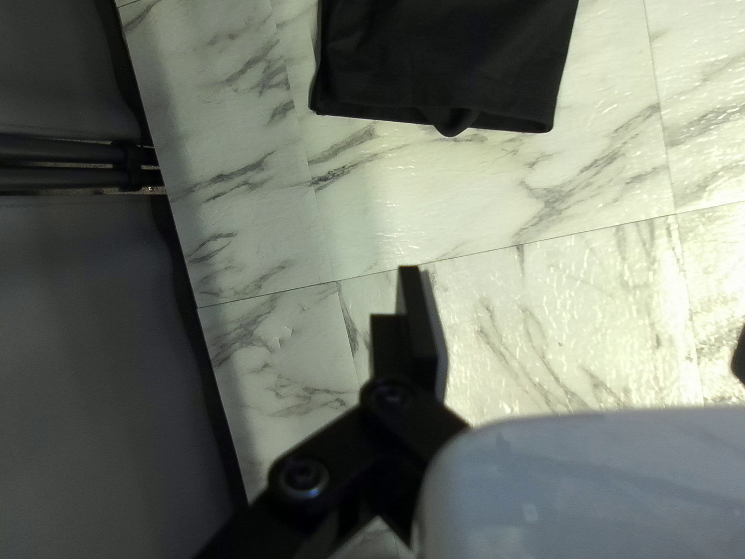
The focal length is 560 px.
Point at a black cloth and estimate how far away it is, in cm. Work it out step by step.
Location: (449, 64)
Edge pixels: (318, 68), (563, 68)
Span in pixels = 563 - 318 = 245 px
Physical span ≈ 21.4 cm
Depth = focal length · physical span / span in pixels = 560 · 21.4 / 245 = 48.9 cm
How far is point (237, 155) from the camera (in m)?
0.553
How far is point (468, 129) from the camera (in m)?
0.501
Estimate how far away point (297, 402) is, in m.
0.587
